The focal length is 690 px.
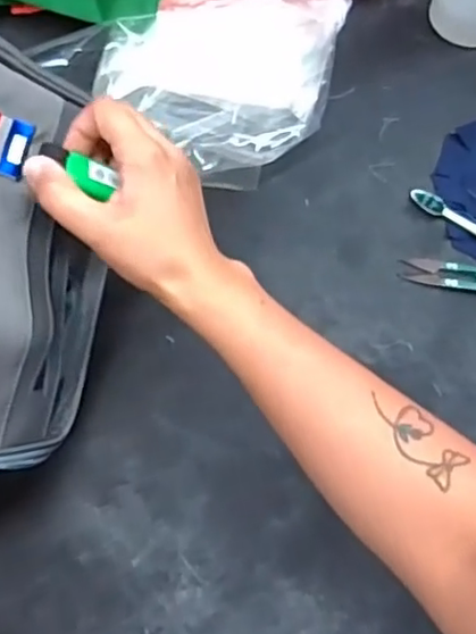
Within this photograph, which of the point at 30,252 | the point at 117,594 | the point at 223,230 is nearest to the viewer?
the point at 30,252

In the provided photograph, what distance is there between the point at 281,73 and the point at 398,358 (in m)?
0.284

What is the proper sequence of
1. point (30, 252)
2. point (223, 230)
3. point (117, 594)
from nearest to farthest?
point (30, 252)
point (117, 594)
point (223, 230)

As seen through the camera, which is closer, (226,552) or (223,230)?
(226,552)

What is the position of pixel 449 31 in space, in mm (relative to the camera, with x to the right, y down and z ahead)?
(207, -280, 638)

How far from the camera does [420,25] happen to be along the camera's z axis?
0.658 m

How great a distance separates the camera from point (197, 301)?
1.228ft

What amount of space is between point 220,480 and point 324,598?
9.9 centimetres

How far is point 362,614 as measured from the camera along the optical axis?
0.468 meters

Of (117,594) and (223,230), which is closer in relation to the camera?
(117,594)

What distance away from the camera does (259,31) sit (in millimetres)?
634

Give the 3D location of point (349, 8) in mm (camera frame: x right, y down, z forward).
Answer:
(111, -308, 651)

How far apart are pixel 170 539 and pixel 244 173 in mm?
277

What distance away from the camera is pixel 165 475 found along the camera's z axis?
1.633 feet

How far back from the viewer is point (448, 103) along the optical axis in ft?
2.040

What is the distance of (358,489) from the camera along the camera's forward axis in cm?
36.7

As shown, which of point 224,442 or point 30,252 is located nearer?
point 30,252

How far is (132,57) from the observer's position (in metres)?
0.619

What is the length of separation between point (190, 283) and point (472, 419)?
0.844 feet

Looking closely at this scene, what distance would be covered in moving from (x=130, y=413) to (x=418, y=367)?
215 mm

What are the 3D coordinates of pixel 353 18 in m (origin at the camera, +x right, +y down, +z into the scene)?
(0.115, -0.297, 0.651)

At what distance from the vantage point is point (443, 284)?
54.4 centimetres

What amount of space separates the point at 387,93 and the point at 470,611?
0.451 m
